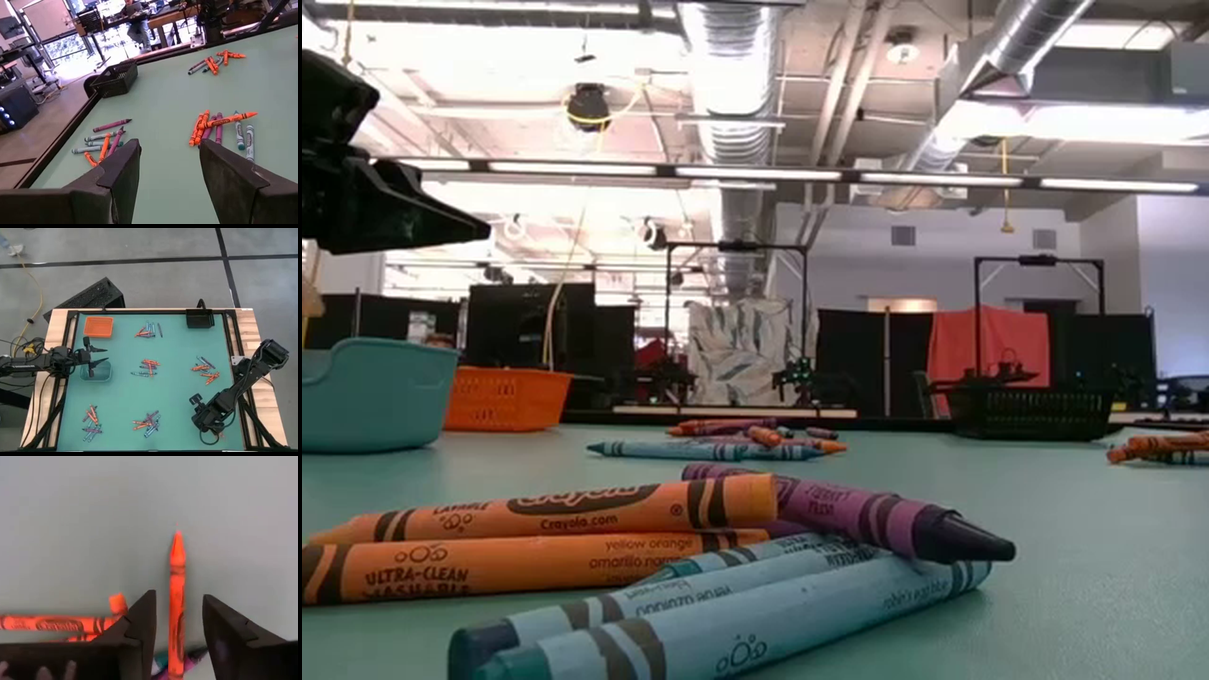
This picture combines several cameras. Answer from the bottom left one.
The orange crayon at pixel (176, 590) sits 7 millimeters from the gripper's fingertips.
